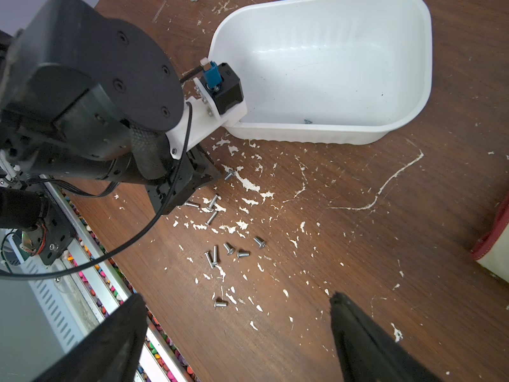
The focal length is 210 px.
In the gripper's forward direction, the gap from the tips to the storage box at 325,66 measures 28.0 centimetres.
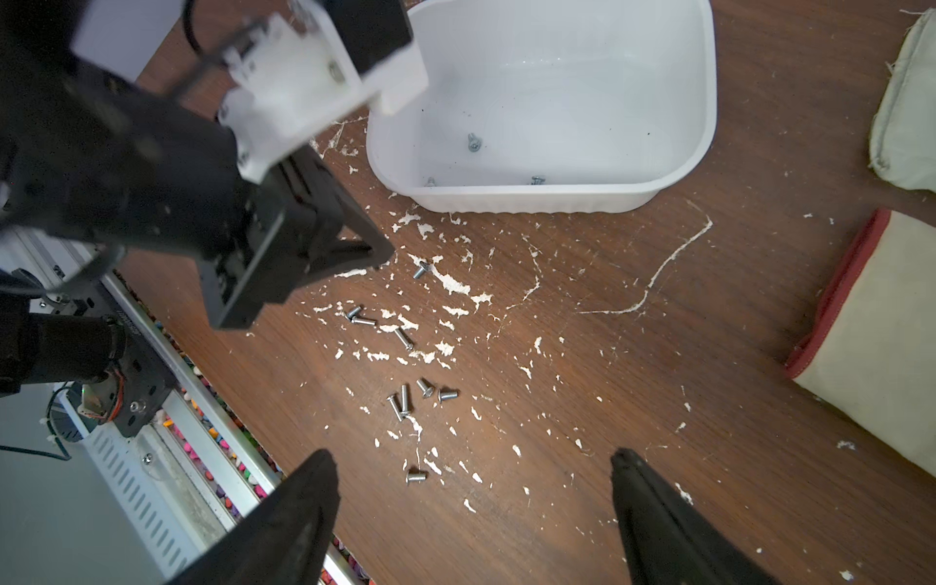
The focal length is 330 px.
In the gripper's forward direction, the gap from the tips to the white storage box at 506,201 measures 18.6 centimetres.
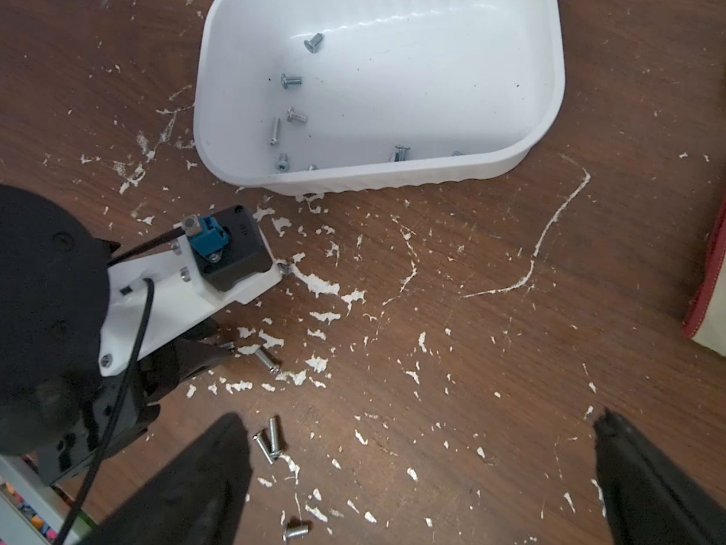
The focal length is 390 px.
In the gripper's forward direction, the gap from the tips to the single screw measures 8.0 centimetres.
